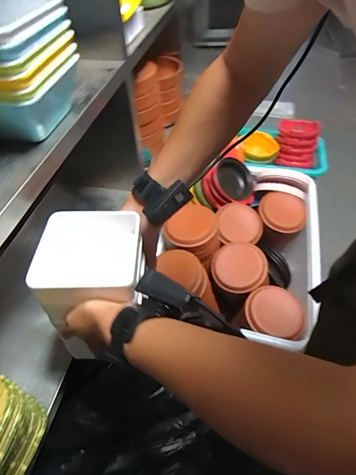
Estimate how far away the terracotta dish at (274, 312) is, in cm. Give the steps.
Opposite edges: (244, 312), (304, 312)
Actual span ≈ 17.7 cm
Span in the image = 304 − 244 = 60 px
Focal length ≈ 320 px
Depth = focal length × actual span ÷ span in the image = 320 × 17.7 ÷ 60 = 94.4 cm
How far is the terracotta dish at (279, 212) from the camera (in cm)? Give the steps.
Opposite edges: (257, 211), (306, 211)
Actual span ≈ 17.6 cm
Span in the image = 306 − 257 = 49 px
Depth = focal length × actual span ÷ span in the image = 320 × 17.6 ÷ 49 = 114.9 cm
